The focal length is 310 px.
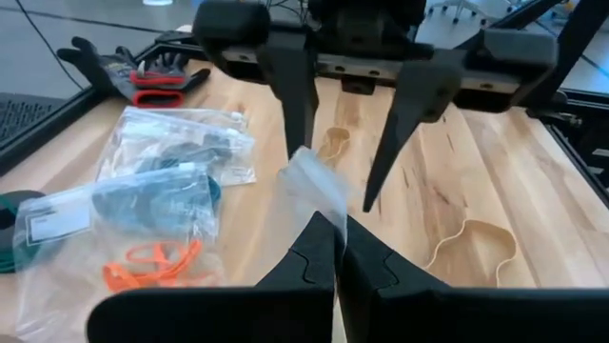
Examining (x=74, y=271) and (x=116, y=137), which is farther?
(x=116, y=137)

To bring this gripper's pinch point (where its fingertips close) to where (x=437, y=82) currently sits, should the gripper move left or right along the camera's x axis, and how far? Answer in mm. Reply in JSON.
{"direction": "right", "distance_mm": 54}

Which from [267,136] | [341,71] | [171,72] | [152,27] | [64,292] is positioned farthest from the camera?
[152,27]

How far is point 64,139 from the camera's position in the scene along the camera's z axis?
402mm

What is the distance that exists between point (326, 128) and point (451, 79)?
12.97 inches

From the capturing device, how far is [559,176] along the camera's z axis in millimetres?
436

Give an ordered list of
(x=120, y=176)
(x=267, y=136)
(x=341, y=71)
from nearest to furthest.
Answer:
(x=341, y=71), (x=120, y=176), (x=267, y=136)

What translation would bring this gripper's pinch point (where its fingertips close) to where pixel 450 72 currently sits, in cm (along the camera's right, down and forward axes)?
(6.0, -6.9, 4.0)

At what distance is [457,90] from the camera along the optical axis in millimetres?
158

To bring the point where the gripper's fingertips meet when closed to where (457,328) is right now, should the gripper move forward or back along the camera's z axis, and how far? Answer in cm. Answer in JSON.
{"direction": "back", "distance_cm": 7.3}

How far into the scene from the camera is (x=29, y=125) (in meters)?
0.382

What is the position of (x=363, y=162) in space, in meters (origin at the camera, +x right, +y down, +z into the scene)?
(0.078, -0.016, 0.423)

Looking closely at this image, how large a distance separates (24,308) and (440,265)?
14.62 inches

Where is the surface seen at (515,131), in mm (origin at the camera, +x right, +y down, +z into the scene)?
(356, -74, 522)

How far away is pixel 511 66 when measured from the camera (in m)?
0.145

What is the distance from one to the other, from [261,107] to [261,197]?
8.04 inches

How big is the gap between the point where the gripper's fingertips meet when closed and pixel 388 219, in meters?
0.258

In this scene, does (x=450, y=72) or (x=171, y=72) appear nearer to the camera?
(x=450, y=72)

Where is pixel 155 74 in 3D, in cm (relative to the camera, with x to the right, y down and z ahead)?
(-22.6, -14.8, 45.6)

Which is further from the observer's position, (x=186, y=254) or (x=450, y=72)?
(x=186, y=254)

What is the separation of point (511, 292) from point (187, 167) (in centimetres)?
31.5

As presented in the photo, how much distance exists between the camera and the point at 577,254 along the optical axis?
0.334 metres

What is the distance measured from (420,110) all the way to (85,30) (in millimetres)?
3188

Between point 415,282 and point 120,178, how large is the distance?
31.3 cm

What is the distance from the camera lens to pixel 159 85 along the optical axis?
0.452 m

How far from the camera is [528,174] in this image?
1.423ft

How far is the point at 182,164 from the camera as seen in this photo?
1.037 ft
